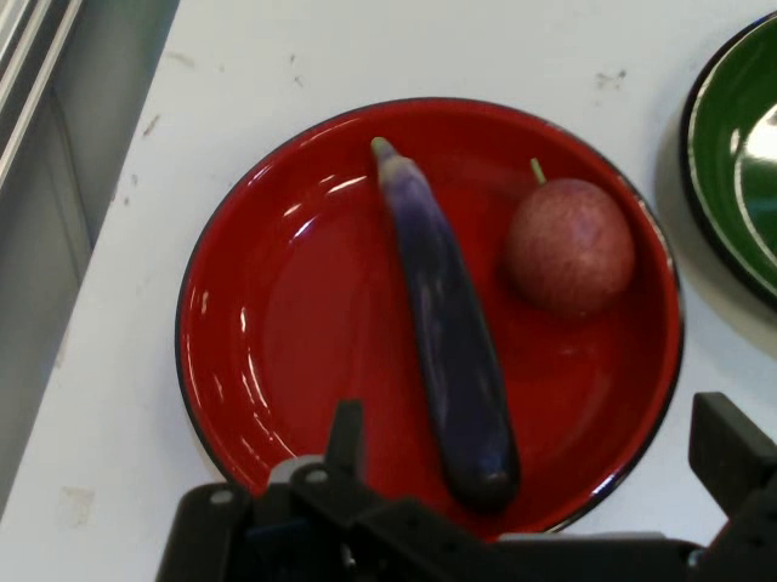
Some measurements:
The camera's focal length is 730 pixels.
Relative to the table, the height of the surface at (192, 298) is 36 millimeters.
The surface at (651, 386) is 30 millimeters above the table.
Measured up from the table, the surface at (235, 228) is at 30 millimeters.
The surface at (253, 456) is 21 millimeters above the table.
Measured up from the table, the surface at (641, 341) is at 18 millimeters.
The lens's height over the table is 359 millimeters.
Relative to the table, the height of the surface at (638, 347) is 17 millimeters.
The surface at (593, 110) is 0 millimeters above the table.
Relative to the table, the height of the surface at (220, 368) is 19 millimeters.
